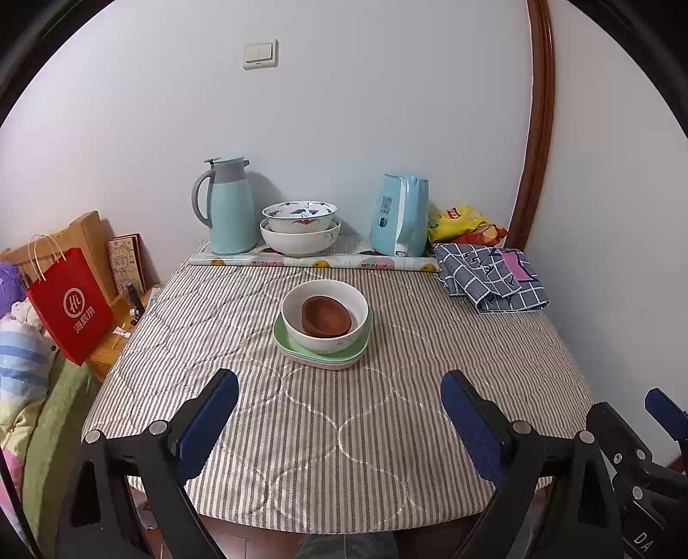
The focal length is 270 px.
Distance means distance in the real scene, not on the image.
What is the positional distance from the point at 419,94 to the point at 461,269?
0.473 metres

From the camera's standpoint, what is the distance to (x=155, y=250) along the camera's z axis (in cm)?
73.5

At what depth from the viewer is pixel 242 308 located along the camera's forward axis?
1.548 ft

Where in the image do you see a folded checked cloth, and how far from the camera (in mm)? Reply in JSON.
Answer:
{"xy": [490, 277], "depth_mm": 533}

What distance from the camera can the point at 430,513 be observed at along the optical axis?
0.697ft

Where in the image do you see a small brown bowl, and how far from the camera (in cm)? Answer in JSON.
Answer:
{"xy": [326, 316], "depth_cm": 38.0}

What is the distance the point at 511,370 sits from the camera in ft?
1.222

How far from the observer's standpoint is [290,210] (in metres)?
0.669

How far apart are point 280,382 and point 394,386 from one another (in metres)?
0.162

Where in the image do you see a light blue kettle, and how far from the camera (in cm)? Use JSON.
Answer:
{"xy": [400, 215], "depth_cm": 56.1}

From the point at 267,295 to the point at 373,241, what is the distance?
30.2cm

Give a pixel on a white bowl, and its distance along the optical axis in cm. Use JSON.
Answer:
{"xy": [326, 340], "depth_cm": 32.9}

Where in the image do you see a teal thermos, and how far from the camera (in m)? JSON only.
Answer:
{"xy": [226, 207], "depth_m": 0.551}

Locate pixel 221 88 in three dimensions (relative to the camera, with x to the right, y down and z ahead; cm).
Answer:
(-30.8, -54.8, 47.0)

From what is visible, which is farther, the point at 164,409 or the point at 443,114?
the point at 443,114

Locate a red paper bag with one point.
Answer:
[69,305]

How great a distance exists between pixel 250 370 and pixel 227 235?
0.372 meters

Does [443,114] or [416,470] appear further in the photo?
[443,114]

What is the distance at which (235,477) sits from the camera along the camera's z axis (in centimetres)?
23.7

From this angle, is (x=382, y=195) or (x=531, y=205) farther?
(x=531, y=205)

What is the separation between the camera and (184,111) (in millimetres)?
488

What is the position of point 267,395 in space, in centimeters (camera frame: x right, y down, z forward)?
(-9.8, 13.0, 33.1)

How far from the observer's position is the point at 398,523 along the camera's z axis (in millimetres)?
206
